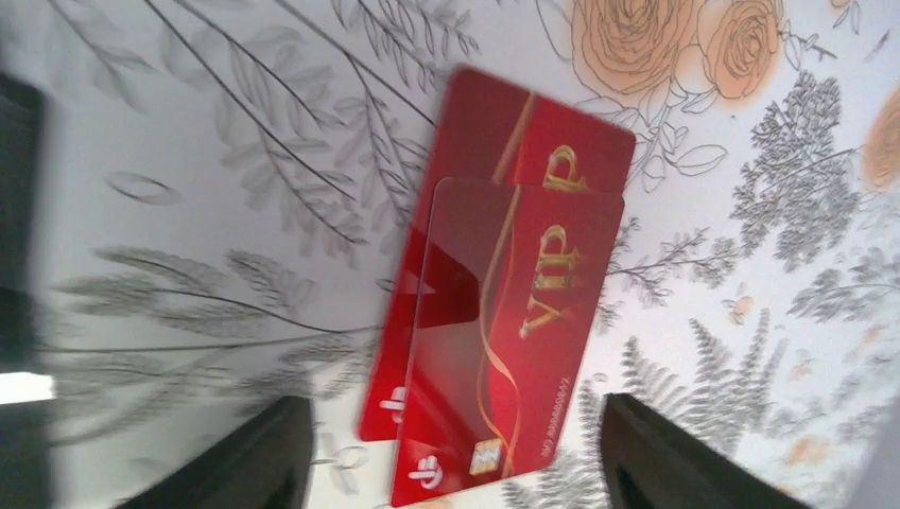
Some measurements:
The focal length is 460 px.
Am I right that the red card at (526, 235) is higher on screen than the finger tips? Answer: Yes.
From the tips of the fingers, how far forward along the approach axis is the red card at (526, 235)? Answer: 0.030 m.
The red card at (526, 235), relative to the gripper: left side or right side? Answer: Right.
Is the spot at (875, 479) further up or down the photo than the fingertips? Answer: Down.
